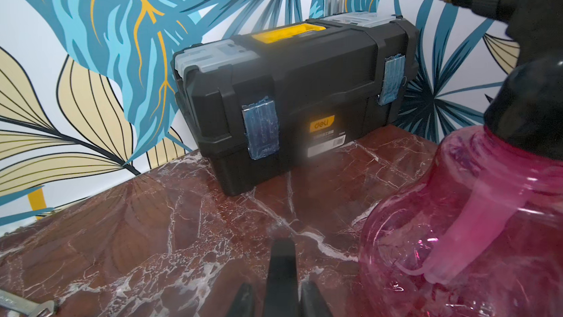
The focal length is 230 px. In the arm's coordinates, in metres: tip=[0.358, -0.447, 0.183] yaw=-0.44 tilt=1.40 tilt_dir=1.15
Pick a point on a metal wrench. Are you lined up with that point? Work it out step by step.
Metal wrench: pixel (37, 311)
Where the gripper would land if lowered straight down: (276, 292)
Error right in the image ≈ -0.286 m
Error up in the image ≈ 0.065 m (measured in the arm's xy plane; from this camera angle, the point appears below the landing spot)
Image right, in the arm's axes = (cos(yaw), sin(yaw)) = (cos(-0.44), sin(-0.44)) = (0.905, -0.426)
Image up, in the arm's axes = (-sin(yaw), cos(yaw)) = (0.426, 0.905)
Move = error right × image right + error up × image up = -0.286 × (0.905, -0.426) + 0.065 × (0.426, 0.905) = (-0.231, 0.181) m
New position = tip + move = (0.358, -0.447) + (-0.231, 0.181) = (0.127, -0.266) m
Distance to move = √((-0.231)² + 0.181²) = 0.293 m
Lined up (within 0.02 m)? 0.293 ≥ 0.02, so no
